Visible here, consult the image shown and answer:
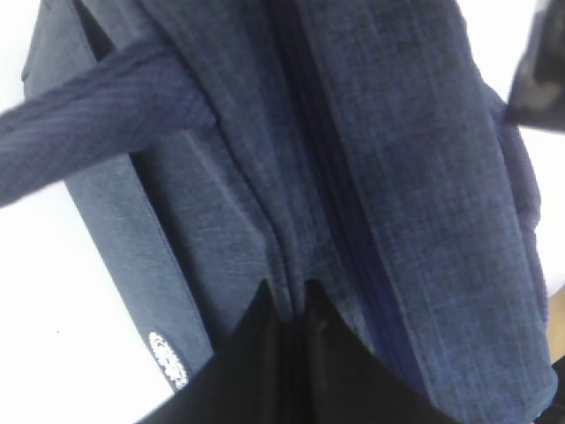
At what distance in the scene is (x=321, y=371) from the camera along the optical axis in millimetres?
75

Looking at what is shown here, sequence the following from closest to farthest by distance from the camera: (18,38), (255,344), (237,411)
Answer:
1. (237,411)
2. (255,344)
3. (18,38)

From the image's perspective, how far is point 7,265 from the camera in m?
0.23

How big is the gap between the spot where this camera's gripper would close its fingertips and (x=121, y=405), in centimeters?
19.8

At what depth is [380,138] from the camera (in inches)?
3.88

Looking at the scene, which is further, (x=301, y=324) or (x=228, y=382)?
(x=301, y=324)

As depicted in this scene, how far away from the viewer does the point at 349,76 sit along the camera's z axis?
0.309ft

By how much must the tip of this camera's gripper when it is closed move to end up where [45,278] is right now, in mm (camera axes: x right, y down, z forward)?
(-135, 10, 124)

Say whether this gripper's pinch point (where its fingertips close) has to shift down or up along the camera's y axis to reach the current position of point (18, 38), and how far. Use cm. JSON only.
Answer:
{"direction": "up", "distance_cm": 12.0}

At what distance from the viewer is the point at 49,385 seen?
0.25 metres

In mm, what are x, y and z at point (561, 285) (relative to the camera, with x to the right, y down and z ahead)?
(300, 95, 471)

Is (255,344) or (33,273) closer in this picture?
(255,344)

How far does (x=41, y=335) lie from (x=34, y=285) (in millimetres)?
28

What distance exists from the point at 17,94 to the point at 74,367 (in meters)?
0.16

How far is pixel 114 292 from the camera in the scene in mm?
260

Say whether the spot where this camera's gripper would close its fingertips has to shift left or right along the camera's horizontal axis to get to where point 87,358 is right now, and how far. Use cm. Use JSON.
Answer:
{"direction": "left", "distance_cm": 11.6}

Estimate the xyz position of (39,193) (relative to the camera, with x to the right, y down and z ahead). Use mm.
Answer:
(-134, -2, 241)

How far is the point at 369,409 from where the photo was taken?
6.4 cm

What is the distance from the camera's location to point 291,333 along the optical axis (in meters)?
0.09

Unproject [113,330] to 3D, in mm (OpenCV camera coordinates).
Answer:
(-101, 80, 261)

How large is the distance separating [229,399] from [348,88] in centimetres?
6.5

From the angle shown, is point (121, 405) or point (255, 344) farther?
point (121, 405)

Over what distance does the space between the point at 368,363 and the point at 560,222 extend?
1.568 feet

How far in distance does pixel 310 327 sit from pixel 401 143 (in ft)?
0.15

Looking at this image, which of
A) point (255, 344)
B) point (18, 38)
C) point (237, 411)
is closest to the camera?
point (237, 411)

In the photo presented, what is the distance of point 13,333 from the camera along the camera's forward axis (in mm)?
238

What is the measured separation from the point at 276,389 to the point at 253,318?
2.3cm
